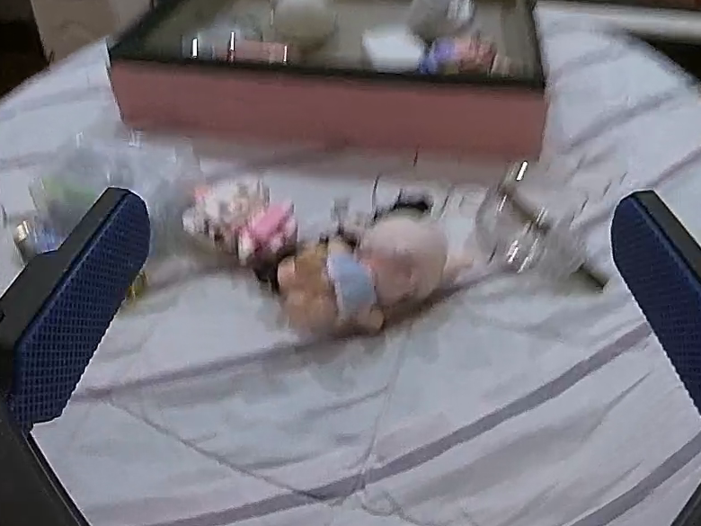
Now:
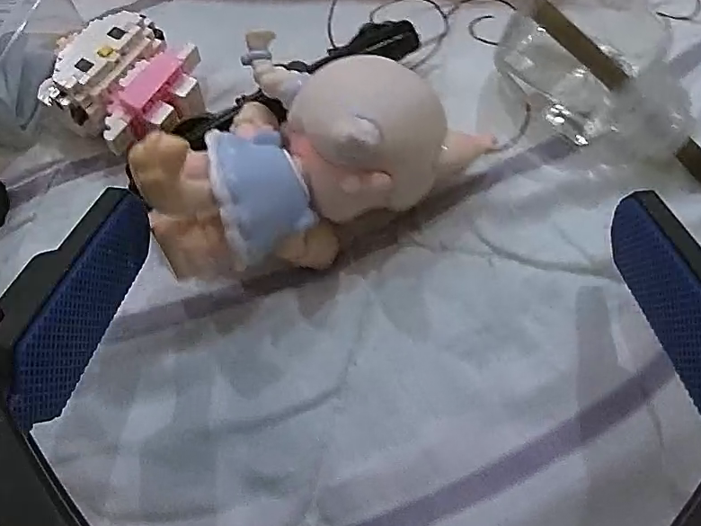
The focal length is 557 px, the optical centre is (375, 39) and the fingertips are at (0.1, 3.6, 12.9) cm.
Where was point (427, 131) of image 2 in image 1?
[439, 253]
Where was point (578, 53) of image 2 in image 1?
[525, 216]
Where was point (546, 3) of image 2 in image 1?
[507, 187]
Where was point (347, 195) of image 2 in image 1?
[396, 285]
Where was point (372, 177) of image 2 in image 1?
[411, 276]
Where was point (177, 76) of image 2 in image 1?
[285, 220]
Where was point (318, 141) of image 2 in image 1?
[381, 256]
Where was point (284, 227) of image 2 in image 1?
[362, 301]
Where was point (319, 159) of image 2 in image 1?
[381, 265]
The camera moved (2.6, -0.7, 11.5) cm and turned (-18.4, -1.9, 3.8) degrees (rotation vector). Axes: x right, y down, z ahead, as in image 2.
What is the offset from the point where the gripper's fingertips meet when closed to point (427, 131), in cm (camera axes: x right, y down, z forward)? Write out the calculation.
In image 1: (439, 253)
Lens distortion: too large to triangulate
Depth by eye ≈ 12.1 cm
Right of the camera = (x − centre x) × depth ÷ focal length = (427 − 375) × 12.1 ÷ 557 = 1.1 cm
Down from the camera = (y − centre y) × depth ÷ focal length = (131 − 39) × 12.1 ÷ 557 = 2.0 cm
Offset = (right, down, depth) − fingertips = (1.1, 2.0, 12.1) − (0.1, 3.6, 12.9) = (1.0, -1.6, -0.8) cm
Between the fingers? maybe
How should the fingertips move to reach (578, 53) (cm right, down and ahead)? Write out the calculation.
In image 1: (525, 216)
Lens distortion: too large to triangulate
Depth by eye ≈ 13.9 cm
Right of the camera ≈ 5.3 cm
Down from the camera ≈ 0.4 cm
Offset = (right, down, depth) − fingertips = (5.3, 0.4, 13.9) − (0.1, 3.6, 12.9) = (5.2, -3.2, 1.0) cm
Between the fingers? no
